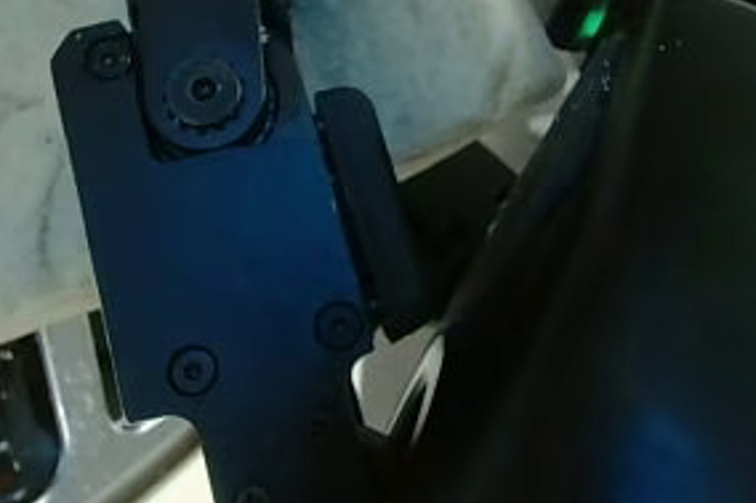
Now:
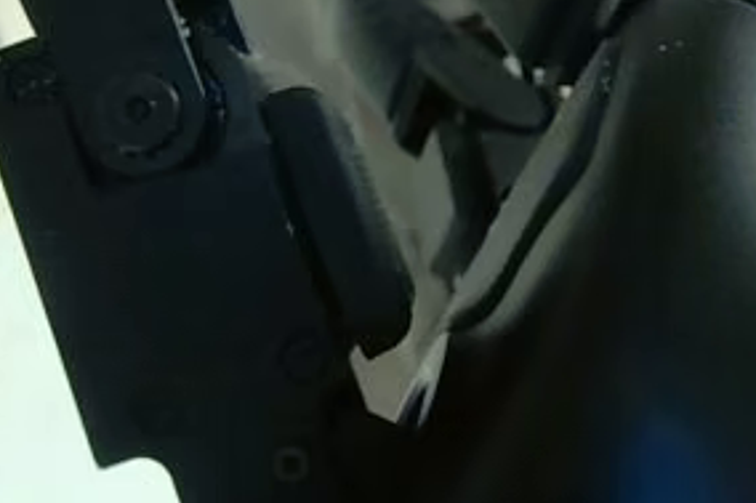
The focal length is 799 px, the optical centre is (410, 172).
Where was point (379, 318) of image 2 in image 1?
on the gripper
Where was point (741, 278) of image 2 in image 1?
on the gripper
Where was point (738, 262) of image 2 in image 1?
on the gripper
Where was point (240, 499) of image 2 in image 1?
on the gripper
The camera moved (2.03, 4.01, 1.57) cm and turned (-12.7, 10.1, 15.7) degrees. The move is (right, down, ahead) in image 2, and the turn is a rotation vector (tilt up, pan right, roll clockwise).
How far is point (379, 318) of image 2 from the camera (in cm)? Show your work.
Match in image 1: it moves with the camera, so can't triangulate
Depth by eye ≈ 7.8 cm
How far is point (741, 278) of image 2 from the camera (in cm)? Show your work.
Match in image 1: it moves with the camera, so can't triangulate
Depth by eye ≈ 6.2 cm
